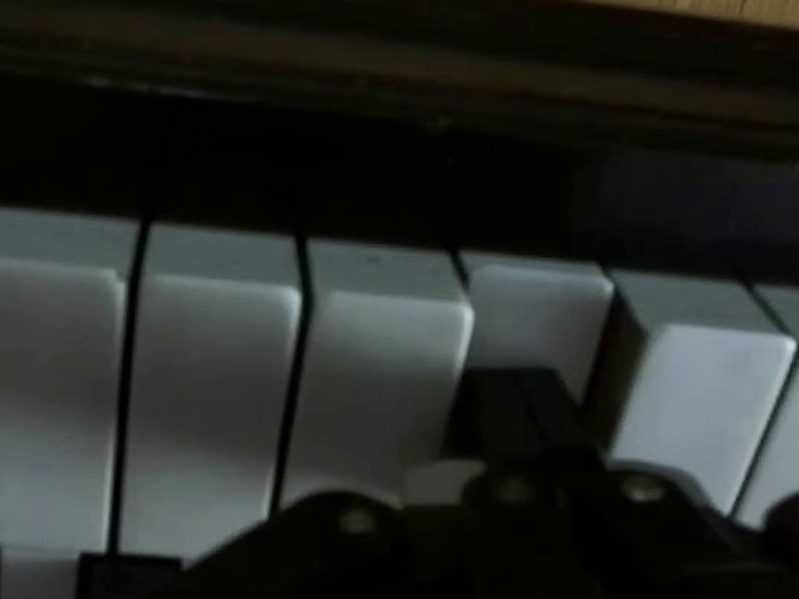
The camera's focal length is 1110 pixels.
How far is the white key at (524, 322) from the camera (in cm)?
16.0
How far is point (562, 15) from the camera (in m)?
0.197
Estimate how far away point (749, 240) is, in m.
0.168
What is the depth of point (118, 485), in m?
0.161
